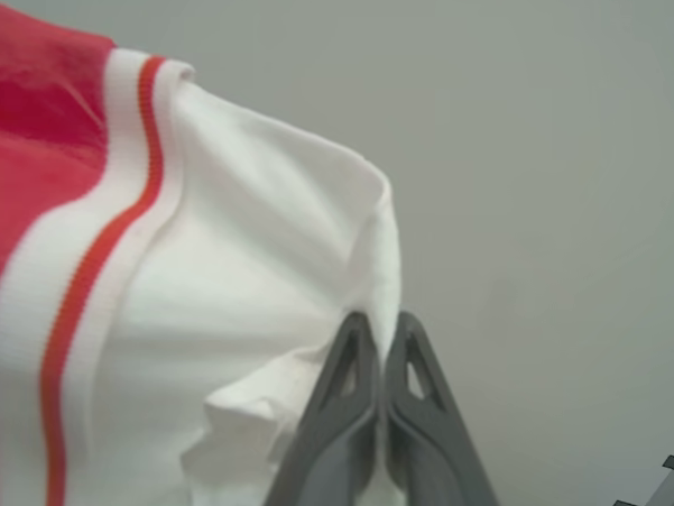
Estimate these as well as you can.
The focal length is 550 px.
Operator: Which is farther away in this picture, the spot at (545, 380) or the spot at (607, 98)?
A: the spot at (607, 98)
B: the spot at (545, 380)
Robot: B: the spot at (545, 380)
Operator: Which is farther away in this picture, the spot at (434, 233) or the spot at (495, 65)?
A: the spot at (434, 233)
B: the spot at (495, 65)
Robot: A: the spot at (434, 233)
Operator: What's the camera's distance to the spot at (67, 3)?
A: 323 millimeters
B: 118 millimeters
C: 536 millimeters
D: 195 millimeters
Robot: C: 536 millimeters
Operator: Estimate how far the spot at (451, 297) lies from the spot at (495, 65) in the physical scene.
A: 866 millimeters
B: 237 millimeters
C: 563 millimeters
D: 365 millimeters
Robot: B: 237 millimeters
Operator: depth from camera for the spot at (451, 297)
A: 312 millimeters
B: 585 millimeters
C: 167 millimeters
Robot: B: 585 millimeters
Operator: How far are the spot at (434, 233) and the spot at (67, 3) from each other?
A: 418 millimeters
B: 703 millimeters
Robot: A: 418 millimeters
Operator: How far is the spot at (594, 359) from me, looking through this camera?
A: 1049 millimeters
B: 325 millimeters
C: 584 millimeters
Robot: C: 584 millimeters
